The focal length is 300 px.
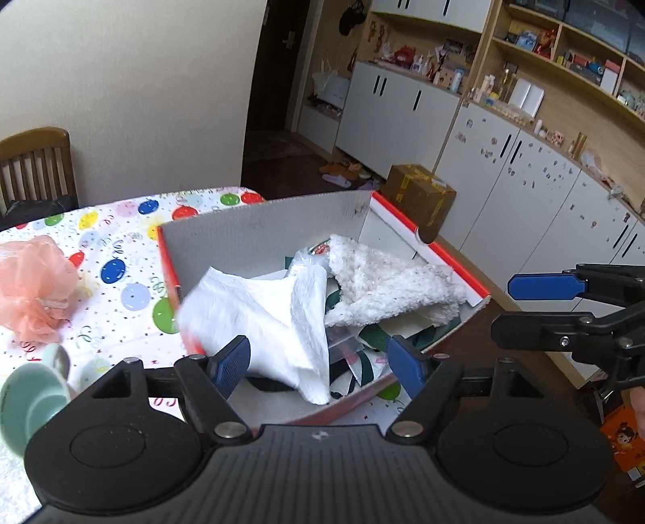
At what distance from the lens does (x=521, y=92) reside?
1316mm

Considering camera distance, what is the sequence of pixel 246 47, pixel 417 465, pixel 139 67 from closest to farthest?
pixel 417 465
pixel 139 67
pixel 246 47

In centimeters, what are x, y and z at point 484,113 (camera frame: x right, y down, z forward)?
(92.5, -87.5, 135.3)

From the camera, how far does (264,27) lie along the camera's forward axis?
200.6cm

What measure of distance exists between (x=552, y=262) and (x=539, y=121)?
854 millimetres

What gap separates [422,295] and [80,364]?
0.340 m

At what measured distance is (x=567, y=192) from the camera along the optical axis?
110.5 centimetres

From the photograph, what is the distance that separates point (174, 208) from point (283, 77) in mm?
2699

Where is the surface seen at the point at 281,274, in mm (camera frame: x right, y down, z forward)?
(-49, 7, 386)

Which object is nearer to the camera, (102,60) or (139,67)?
(102,60)

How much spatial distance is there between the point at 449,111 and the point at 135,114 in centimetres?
164.9

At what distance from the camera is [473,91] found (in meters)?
1.389

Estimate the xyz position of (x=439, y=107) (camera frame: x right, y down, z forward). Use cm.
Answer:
(73.3, -99.9, 156.3)

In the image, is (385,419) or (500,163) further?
(500,163)

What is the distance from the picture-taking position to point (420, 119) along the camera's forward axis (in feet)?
5.581

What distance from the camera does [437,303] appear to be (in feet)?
0.810

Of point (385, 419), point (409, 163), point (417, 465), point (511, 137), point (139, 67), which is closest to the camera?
point (417, 465)

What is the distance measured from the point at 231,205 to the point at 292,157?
7.200ft

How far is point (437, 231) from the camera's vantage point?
181.7 cm

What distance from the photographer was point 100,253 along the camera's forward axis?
340 millimetres

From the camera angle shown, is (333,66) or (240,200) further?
(333,66)

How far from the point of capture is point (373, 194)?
0.388m

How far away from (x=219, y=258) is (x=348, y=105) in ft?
7.517
